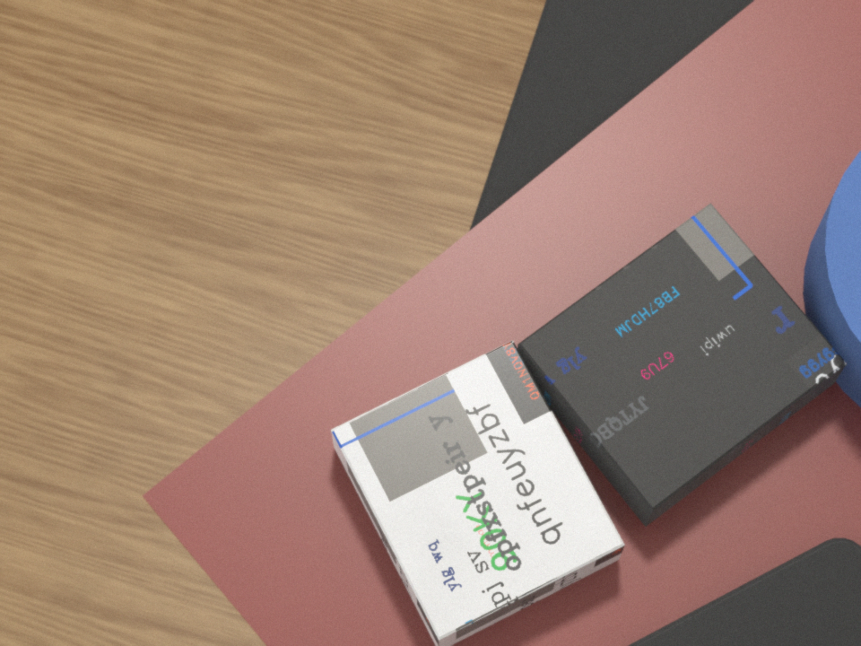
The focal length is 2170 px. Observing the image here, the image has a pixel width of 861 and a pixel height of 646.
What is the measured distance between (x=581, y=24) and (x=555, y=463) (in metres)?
0.18

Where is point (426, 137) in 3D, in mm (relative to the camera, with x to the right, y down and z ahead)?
(-3, -146, 1713)

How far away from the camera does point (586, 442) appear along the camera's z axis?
762 mm

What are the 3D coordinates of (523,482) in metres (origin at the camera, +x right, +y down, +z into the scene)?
(0.032, 0.054, 0.744)

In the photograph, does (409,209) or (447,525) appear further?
(409,209)

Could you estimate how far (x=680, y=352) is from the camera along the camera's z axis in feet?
2.48

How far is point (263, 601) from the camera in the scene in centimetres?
75.8

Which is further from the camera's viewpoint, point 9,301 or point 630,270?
point 9,301

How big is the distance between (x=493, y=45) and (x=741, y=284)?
39.26 inches

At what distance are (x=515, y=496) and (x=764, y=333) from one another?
0.10 m

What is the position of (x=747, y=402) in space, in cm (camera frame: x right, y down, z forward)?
(10.9, 2.7, 75.1)

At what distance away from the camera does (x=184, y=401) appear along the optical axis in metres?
1.65

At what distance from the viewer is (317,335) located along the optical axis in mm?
1665

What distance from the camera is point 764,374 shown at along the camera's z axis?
0.75m

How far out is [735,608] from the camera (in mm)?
748

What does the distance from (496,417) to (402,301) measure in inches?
2.60

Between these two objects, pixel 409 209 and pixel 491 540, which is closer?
pixel 491 540

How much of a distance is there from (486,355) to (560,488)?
0.05 m

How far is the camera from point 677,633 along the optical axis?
746 mm

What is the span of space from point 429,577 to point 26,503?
943 mm

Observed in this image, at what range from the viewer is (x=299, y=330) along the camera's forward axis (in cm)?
166.6
